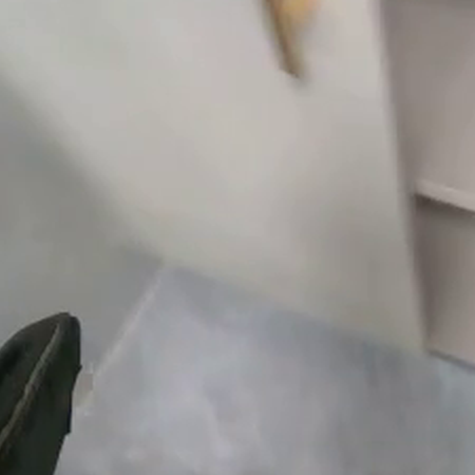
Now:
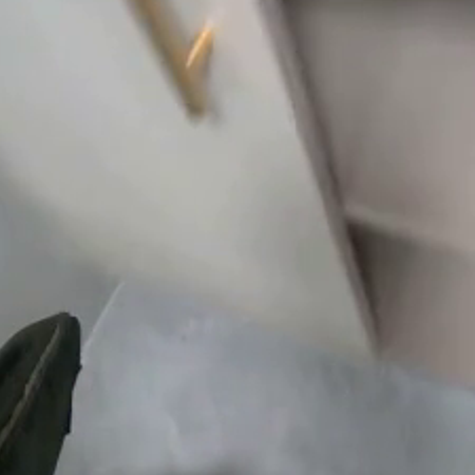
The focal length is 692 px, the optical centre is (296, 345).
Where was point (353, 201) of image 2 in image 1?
[424, 177]
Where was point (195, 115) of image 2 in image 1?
[283, 73]
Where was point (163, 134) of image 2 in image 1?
[242, 97]
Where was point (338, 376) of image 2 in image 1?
[377, 371]
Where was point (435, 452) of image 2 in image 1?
out of view
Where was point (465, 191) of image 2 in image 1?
out of view
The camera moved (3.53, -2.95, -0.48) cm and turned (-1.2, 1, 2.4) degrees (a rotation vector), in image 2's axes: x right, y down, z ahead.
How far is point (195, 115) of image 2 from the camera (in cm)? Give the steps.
Same point in image 1: (283, 73)
Lens distortion: small
With the camera's turn undone = (283, 73) rotated by (1.2, -1, -2.4) degrees = (259, 57)
Parallax in x = 259 − 195 = 64 px
Pixels from centre = 259 − 296 = -37 px
Depth = (focal length × move right − pixels from centre × move ahead) / parallax = (692 × 3.53 − (-37) × (-0.48)) / 64 = (2442.76 − 17.76) / 64 = 2425 / 64 = 37.9 cm
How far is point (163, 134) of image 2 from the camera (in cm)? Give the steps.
Same point in image 1: (242, 97)
Lens distortion: small
With the camera's turn undone = (242, 97) rotated by (1.2, -1, -2.4) degrees = (219, 83)
Parallax in x = 219 − 163 = 56 px
Pixels from centre = 219 − 296 = -77 px
Depth = (focal length × move right − pixels from centre × move ahead) / parallax = (692 × 3.53 − (-77) × (-0.48)) / 56 = (2442.76 − 36.96) / 56 = 2405.8 / 56 = 43.0 cm
